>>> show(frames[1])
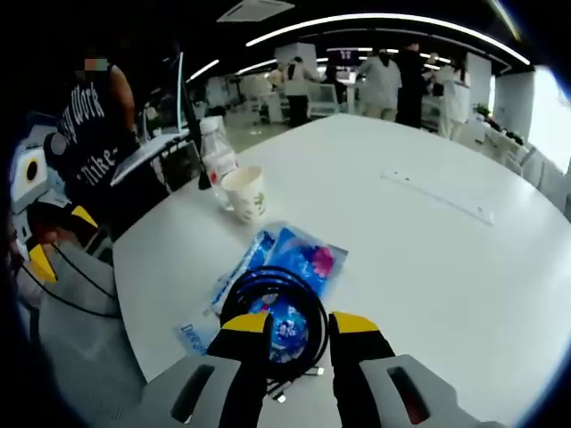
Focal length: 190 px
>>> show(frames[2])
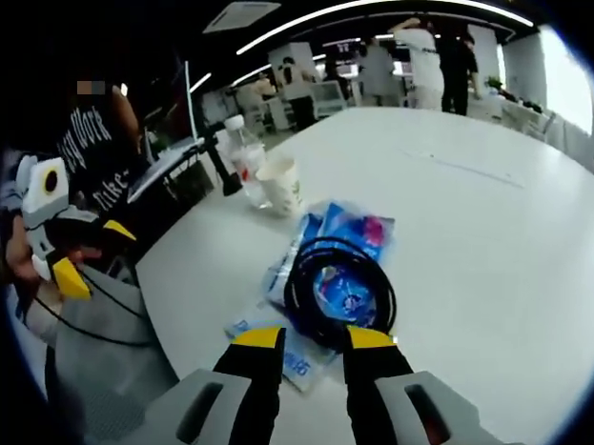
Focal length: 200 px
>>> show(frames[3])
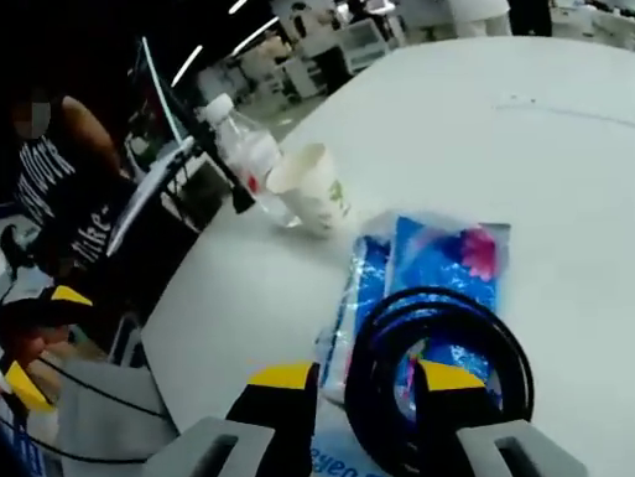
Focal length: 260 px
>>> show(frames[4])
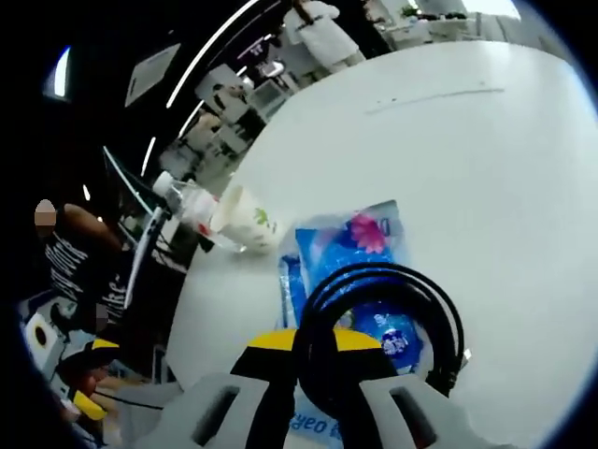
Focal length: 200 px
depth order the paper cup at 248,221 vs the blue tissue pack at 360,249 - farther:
the paper cup
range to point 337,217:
17 centimeters
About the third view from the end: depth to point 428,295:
17 centimeters
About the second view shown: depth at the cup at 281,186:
30 centimeters
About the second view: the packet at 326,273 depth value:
20 centimeters
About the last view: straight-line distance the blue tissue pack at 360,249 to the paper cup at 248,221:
14 centimeters
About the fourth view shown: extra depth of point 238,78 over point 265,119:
89 centimeters
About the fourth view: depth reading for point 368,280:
14 centimeters
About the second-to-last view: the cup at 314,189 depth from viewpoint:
23 centimeters
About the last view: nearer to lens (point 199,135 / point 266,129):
point 266,129
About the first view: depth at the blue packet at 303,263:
22 centimeters
